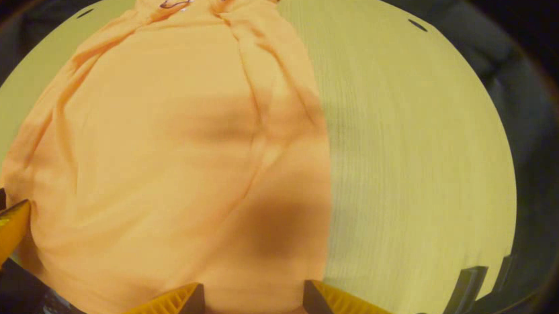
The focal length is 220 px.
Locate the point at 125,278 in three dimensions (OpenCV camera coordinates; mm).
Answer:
(-104, 90, 95)

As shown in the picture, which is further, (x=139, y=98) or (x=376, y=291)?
(x=139, y=98)

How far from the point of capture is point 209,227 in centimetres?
11.9

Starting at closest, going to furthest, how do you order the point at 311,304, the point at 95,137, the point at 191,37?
the point at 311,304 → the point at 95,137 → the point at 191,37

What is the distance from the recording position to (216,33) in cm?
18.2

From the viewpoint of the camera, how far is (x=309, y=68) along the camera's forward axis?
6.83 inches

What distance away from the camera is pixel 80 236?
96mm

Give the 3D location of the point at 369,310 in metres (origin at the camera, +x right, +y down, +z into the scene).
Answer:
(0.053, 0.088, 0.079)

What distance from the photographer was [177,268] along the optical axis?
10.6 centimetres

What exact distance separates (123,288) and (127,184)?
0.09 metres

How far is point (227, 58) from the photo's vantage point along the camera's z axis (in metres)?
0.17

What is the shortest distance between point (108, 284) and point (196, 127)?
148 mm

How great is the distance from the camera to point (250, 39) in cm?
17.9

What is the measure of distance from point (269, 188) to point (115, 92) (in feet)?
0.53

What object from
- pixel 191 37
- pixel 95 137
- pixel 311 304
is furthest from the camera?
pixel 191 37

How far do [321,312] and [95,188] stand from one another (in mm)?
177

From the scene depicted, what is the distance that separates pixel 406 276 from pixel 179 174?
197mm

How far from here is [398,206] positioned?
147 mm

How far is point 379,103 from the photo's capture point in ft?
0.59

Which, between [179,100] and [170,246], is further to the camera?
[179,100]

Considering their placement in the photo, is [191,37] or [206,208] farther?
[191,37]

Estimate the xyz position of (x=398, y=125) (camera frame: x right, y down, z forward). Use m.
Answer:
(0.109, -0.037, 0.175)

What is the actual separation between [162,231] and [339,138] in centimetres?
14.4
